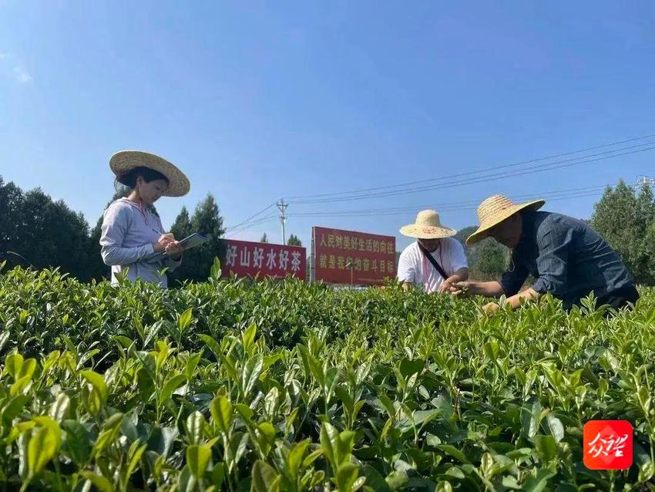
> Across, is the man in white shirt @ (431, 255) bigger than 0.24 metres?
Yes.
> Let me know the depth of the white long-sleeve shirt @ (132, 242). (Unit: metres)
3.29
> Please, the length of the straw hat @ (153, 163) (metres)?
0.48
> Camera distance of the man in white shirt @ (431, 255) (metres)?
4.08
> Please tell me the depth of the straw hat @ (153, 163) as seen from the camera. (Unit: metres)
3.72
